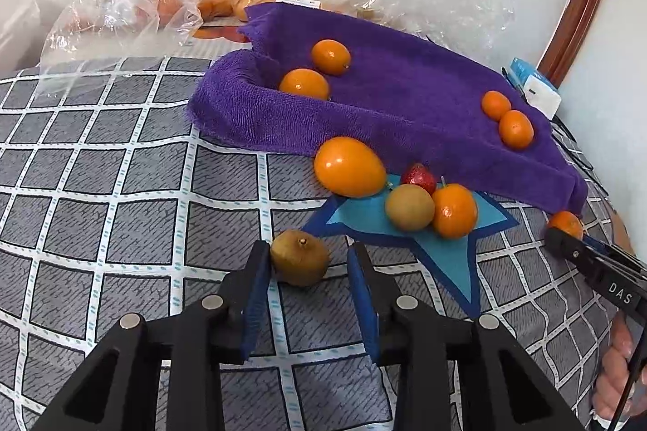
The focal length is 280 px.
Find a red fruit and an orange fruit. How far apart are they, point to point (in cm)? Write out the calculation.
Red fruit: at (418, 173), depth: about 15.7 cm
Orange fruit: at (347, 168), depth: about 14.1 cm
Offset in the image plane: about 4.5 cm
Depth offset = 15.7 - 14.1 = 1.6 cm
Total distance = sqrt(offset in the image plane^2 + depth offset^2) = sqrt(4.5^2 + 1.6^2) = 4.8 cm
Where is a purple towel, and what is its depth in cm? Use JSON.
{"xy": [408, 96], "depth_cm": 24.8}
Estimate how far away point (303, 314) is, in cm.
10.8
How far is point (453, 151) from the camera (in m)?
0.165
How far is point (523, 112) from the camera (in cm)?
26.7
